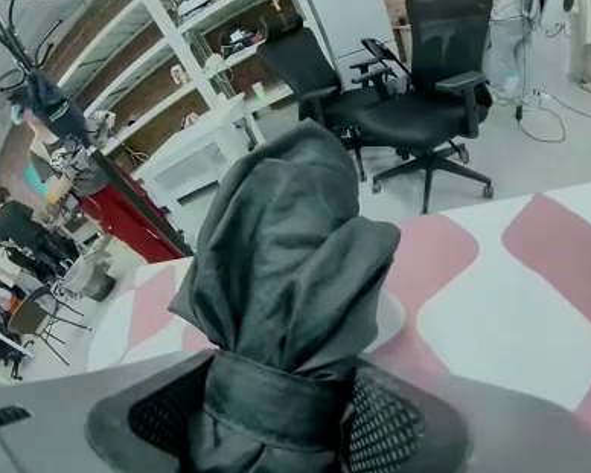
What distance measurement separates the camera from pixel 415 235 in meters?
0.16

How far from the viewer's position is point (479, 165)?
116.8 cm

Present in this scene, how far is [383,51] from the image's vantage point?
121.7 centimetres

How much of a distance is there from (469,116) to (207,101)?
6.141ft

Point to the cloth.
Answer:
(553,295)

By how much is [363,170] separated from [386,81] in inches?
31.65

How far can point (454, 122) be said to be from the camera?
2.633 feet

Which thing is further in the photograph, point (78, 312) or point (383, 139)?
point (78, 312)

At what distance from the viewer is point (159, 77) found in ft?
6.54

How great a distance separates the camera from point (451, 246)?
141mm

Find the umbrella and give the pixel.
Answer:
(287, 255)

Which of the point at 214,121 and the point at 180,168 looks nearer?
the point at 214,121

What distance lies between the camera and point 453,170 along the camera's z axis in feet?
3.55

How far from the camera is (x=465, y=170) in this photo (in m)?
1.04

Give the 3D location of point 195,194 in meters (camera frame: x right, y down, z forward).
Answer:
(-1.187, -0.505, 2.572)

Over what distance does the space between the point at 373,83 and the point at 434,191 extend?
698mm

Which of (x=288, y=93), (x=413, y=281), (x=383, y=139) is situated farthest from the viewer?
(x=288, y=93)

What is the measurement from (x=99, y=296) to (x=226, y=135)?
213.7 centimetres

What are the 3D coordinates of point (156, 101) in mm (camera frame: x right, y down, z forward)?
(-1596, -1586, 2176)
